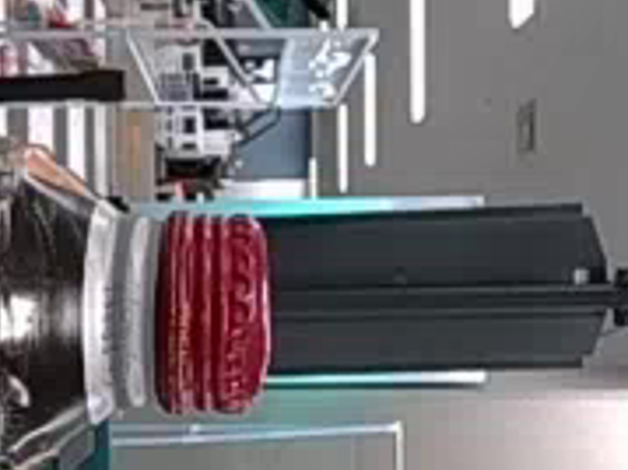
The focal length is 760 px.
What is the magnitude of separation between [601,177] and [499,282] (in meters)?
2.25

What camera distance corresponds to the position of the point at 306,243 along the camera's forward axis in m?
1.61

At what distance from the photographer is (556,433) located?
231.7 centimetres

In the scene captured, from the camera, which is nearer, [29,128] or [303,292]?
[303,292]

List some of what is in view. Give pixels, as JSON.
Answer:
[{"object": "ridged red cap", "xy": [212, 313]}]

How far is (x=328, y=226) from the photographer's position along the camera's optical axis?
1.65 meters

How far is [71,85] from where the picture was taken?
1723 mm

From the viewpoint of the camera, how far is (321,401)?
7.470ft

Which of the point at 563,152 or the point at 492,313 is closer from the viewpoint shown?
the point at 492,313

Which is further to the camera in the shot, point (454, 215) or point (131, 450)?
point (131, 450)

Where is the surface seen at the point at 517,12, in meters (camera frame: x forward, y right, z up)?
(4.650, 1.110, 1.240)

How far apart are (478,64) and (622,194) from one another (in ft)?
6.65

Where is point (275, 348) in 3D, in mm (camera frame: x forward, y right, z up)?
(1585, -83, -238)

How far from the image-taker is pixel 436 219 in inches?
66.17

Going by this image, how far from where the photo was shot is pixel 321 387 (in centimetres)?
230.6

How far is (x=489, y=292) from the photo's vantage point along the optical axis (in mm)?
1547

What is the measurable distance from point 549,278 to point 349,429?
865 mm

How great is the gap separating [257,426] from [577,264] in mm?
1021
